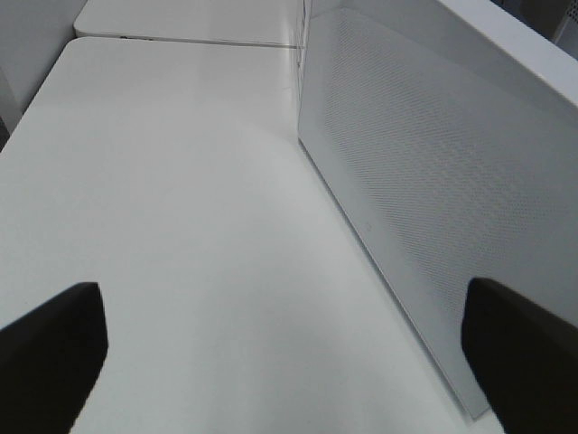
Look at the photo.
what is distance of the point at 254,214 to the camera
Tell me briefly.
Around 0.454 m.
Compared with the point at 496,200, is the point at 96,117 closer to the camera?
no
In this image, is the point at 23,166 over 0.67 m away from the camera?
no
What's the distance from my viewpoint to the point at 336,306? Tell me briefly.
Estimated at 0.387 m.
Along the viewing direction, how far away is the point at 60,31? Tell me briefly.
Around 0.658 m.
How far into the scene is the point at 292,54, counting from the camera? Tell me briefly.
Estimated at 0.664 m.
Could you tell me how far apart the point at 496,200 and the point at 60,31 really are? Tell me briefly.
Approximately 0.652 m.
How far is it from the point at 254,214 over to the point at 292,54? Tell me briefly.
Roughly 0.314 m in a straight line.
